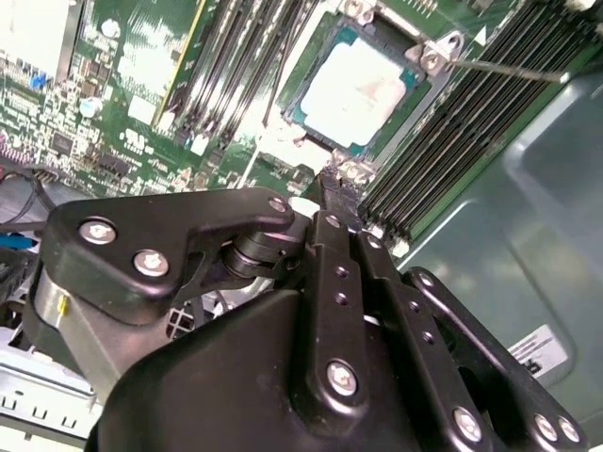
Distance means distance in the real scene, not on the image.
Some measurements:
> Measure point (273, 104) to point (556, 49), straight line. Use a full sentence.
A string stretched from point (273, 104) to point (556, 49) would measure 0.141 m.
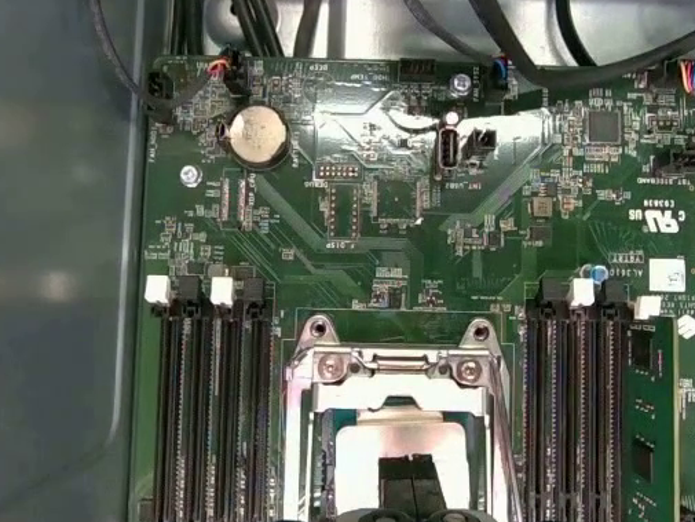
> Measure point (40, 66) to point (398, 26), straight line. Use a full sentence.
A string stretched from point (40, 66) to point (398, 26) would measure 0.127 m.
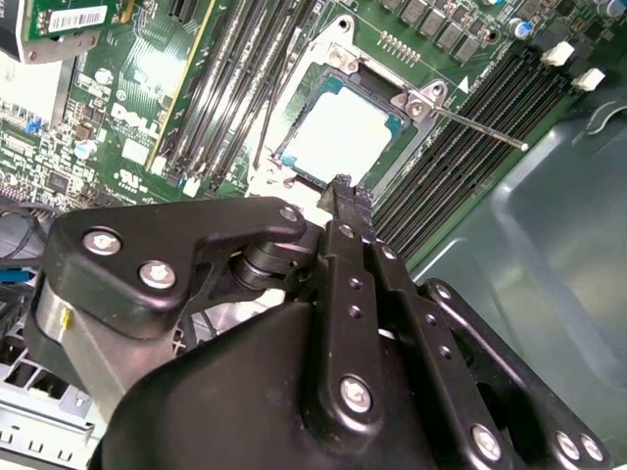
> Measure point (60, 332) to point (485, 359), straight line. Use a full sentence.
A string stretched from point (60, 332) to point (485, 359) would measure 0.099 m.
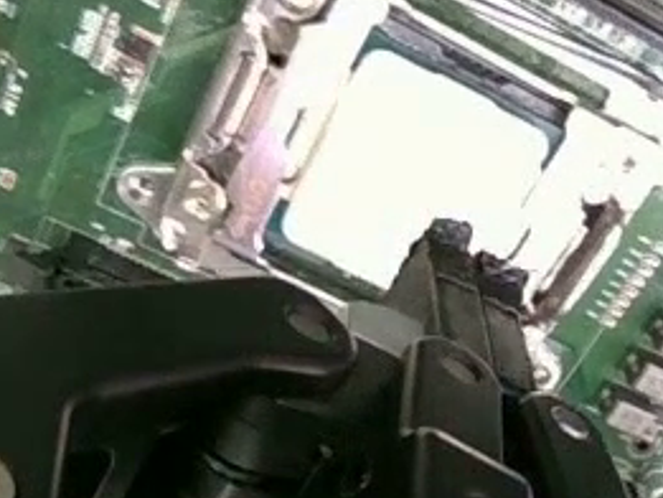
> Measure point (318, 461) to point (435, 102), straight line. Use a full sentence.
A string stretched from point (318, 461) to point (435, 102) would measure 0.098 m.
